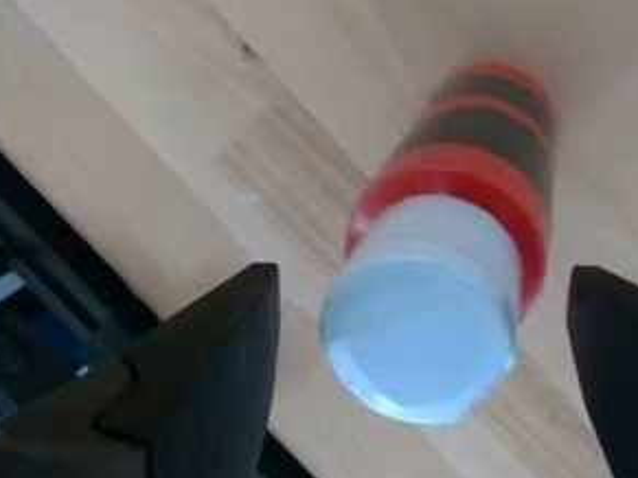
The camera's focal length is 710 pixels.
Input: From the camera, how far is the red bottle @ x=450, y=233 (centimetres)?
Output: Around 9.7 centimetres.
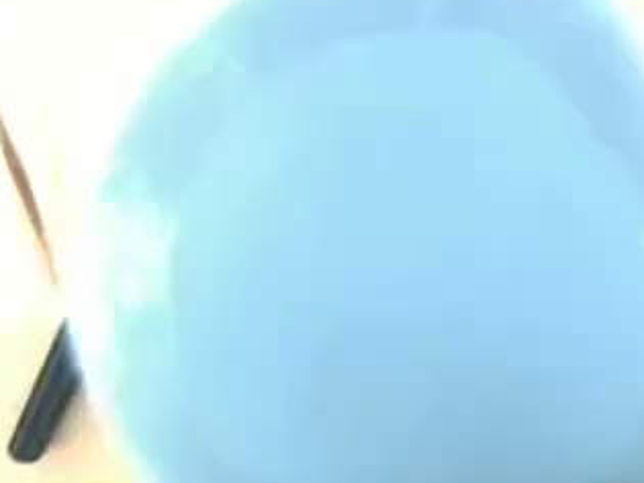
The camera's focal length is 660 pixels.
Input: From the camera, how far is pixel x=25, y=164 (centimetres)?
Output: Around 12.8 centimetres.
